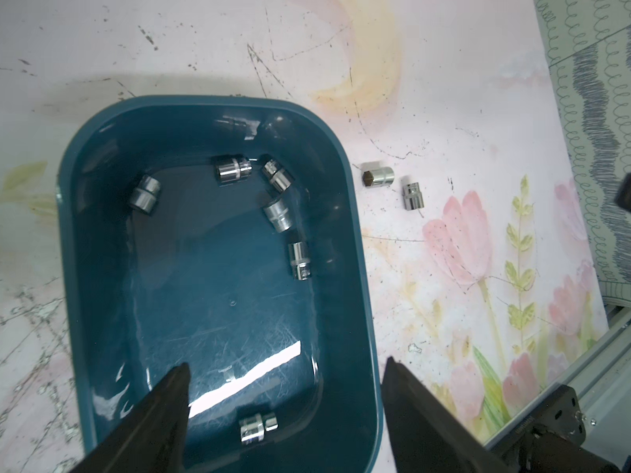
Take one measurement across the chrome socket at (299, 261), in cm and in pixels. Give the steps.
Real size ≈ 3.0 cm
Opposite edges: (296, 242), (303, 279)
Size in pixels = √((303 - 296)² + (279 - 242)²) = 38 px
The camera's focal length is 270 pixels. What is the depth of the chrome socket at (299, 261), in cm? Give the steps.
Distance = focal length × real size / size in pixels = 270 × 3.0 / 38 = 21.3 cm
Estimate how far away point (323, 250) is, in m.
0.219
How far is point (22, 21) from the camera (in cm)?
17.7
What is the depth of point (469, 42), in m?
0.332
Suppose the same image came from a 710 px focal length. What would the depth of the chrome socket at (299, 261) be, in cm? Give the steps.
Distance = focal length × real size / size in pixels = 710 × 3.0 / 38 = 56.1 cm
